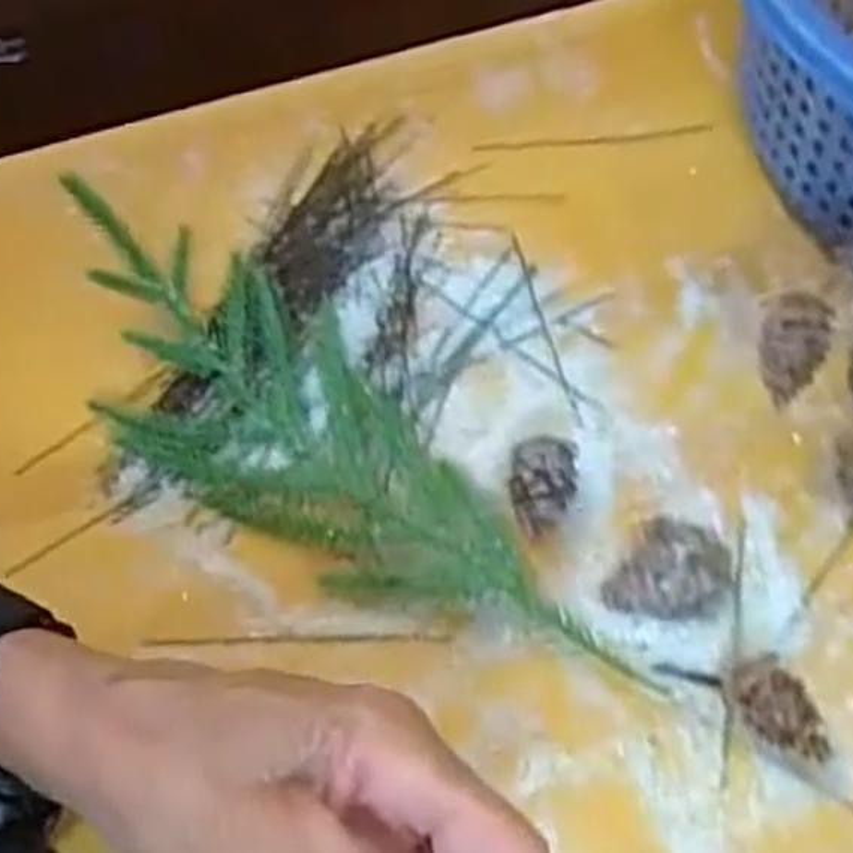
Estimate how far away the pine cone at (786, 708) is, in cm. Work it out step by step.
Opposite edges: (735, 664), (829, 758)
Actual span ≈ 4.0 cm
Span in pixels = √((829 - 735)² + (758 - 664)²) = 133 px
Focal length ≈ 1180 px
Distance = focal length × actual span / span in pixels = 1180 × 4.0 / 133 = 35.5 cm
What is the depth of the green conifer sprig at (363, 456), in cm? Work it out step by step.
Opposite edges: (62, 177), (653, 682)
Actual span ≈ 26.7 cm
Span in pixels = √((653 - 62)² + (682 - 177)²) = 777 px
Distance = focal length × actual span / span in pixels = 1180 × 26.7 / 777 = 40.5 cm
